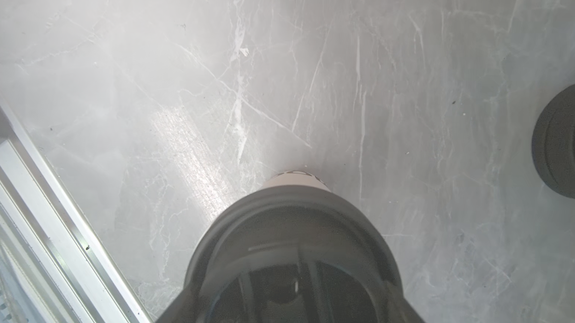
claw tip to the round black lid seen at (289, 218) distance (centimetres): 2.9
